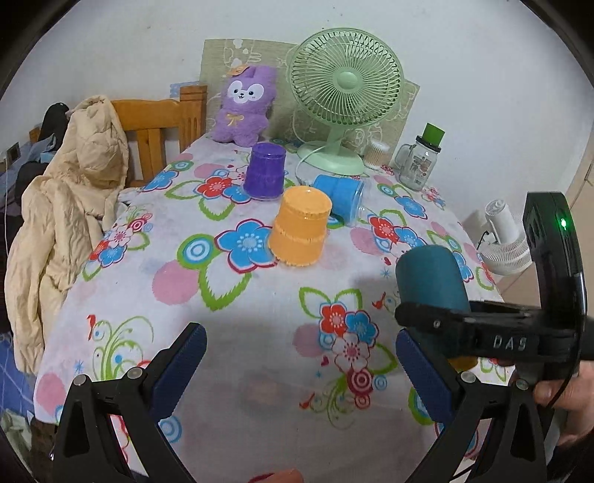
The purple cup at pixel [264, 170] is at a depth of three hundred twenty millimetres.
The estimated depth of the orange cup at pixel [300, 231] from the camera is two hundred thirty-seven millimetres.
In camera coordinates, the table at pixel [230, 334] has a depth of two hundred two millimetres.
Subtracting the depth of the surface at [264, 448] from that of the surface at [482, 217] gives six hundred seven millimetres.
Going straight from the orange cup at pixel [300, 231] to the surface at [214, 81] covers five hundred fifty-one millimetres.
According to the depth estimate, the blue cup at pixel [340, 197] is three hundred twenty-five millimetres from the camera.
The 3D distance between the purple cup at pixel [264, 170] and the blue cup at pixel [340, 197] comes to one hundred nineteen millimetres.
